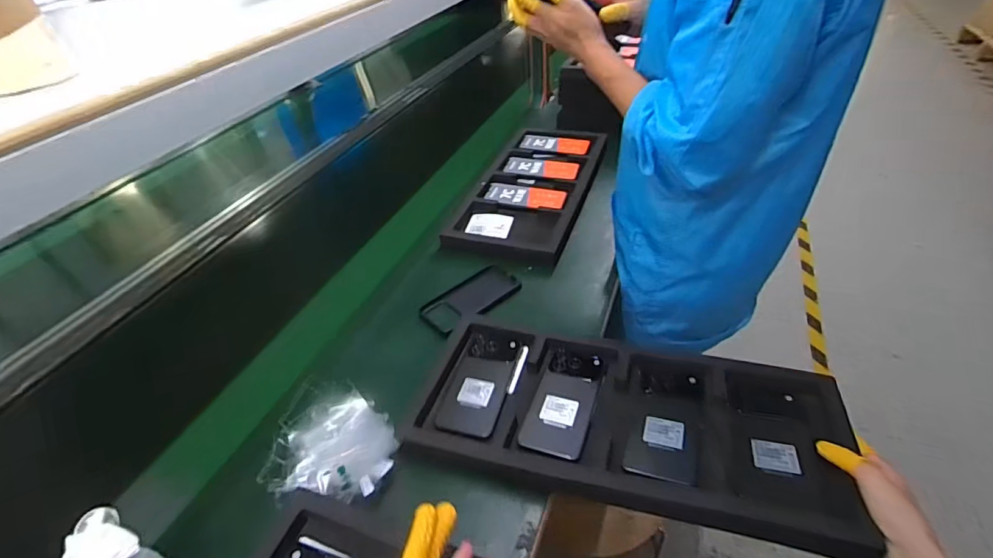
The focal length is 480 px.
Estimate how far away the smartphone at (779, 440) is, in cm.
51.2
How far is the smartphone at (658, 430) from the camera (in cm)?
55.3
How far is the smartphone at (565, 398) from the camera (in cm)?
59.4
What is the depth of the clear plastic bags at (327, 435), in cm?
57.5
